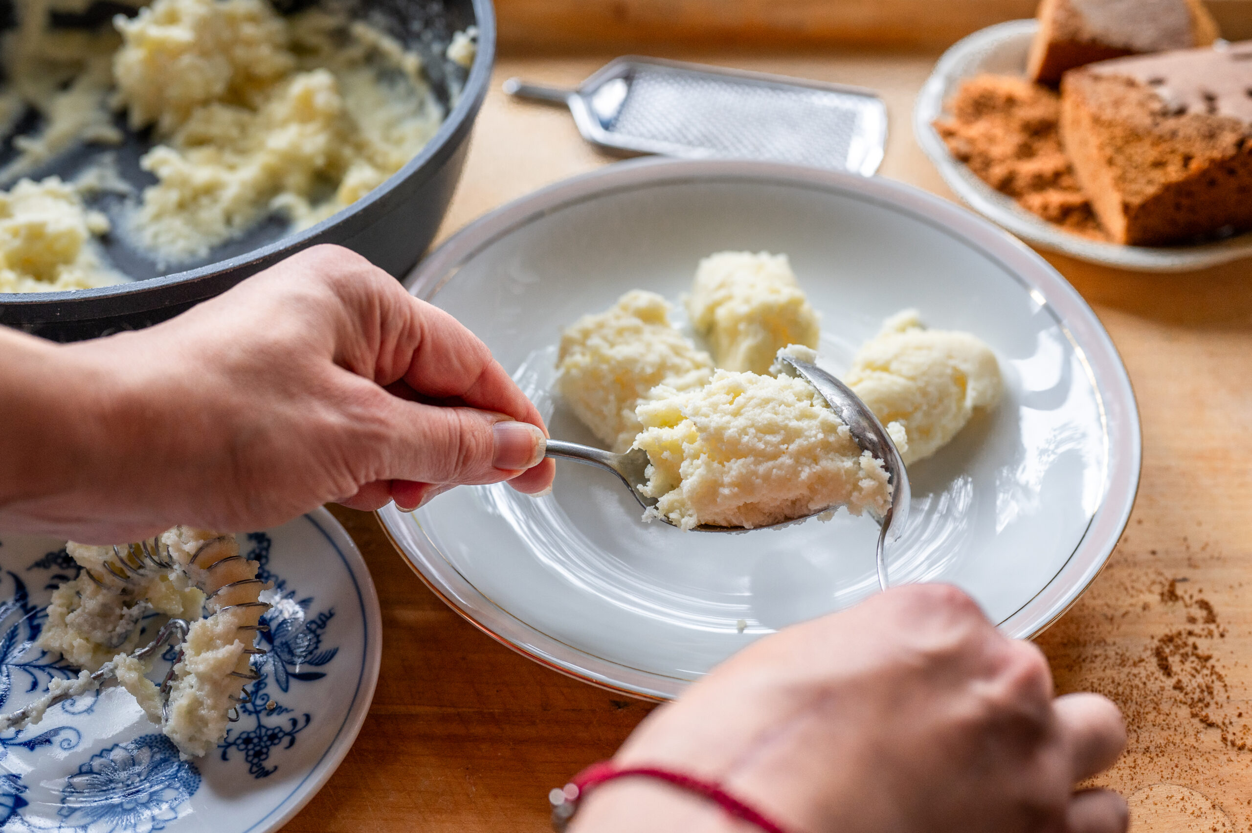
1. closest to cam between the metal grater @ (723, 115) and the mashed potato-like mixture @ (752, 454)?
Pretty sure it's the mashed potato-like mixture.
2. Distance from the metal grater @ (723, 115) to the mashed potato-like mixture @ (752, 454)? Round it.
22 cm or so.
